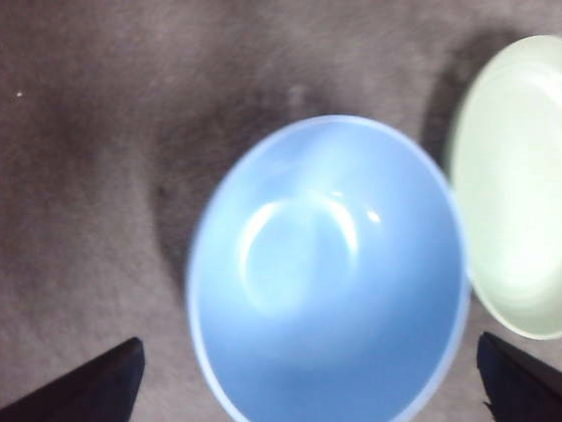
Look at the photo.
quick check: the green plate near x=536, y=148 left or right of the tool tip
Answer:
right
Teleop check — nudging the hand 5 centimetres forward, would it still be short of the blue bowl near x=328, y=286?
Answer:
Yes.
Tell me the sideways distance I'd have to cover to line up with the blue bowl. Report lengths in cm. Just the number. Positive means left.
Answer:
-0.7
